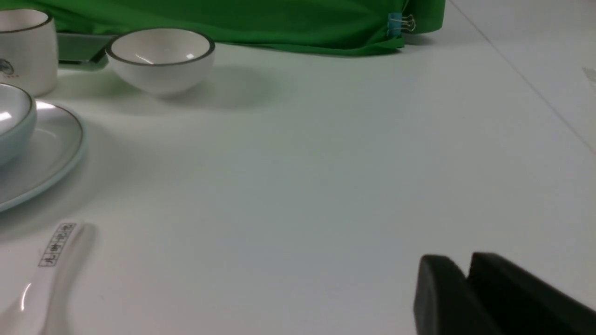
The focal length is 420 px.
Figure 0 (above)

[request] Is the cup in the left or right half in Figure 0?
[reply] Left
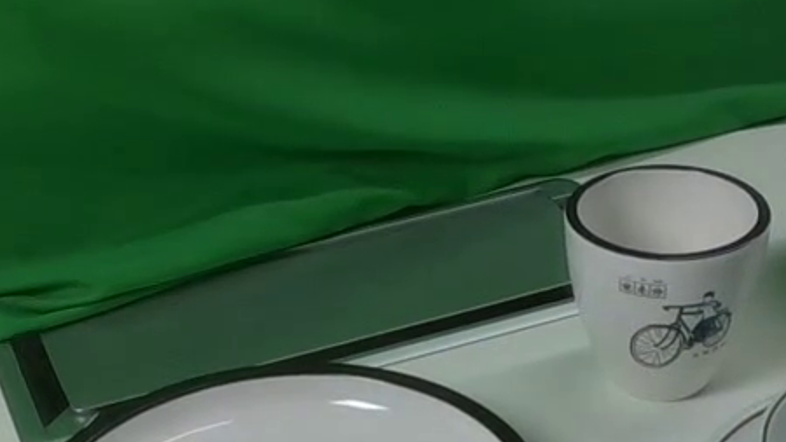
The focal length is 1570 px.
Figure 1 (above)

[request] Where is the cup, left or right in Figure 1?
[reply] Right
